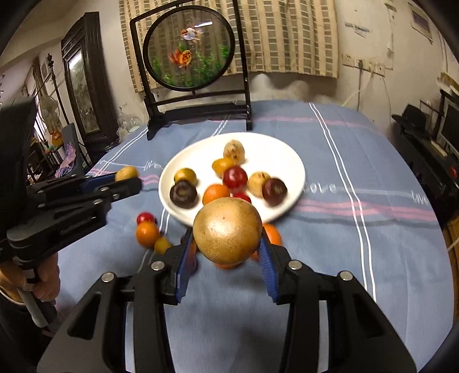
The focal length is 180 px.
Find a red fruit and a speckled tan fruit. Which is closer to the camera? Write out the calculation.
Red fruit: pixel (235, 178), depth ≈ 27.2 cm
Speckled tan fruit: pixel (227, 227), depth ≈ 9.7 cm
Depths: 9.7 < 27.2
Answer: speckled tan fruit
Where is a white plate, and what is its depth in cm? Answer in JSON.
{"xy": [266, 153], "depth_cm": 35.5}
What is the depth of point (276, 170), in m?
0.32
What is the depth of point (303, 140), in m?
0.39
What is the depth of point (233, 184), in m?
0.27
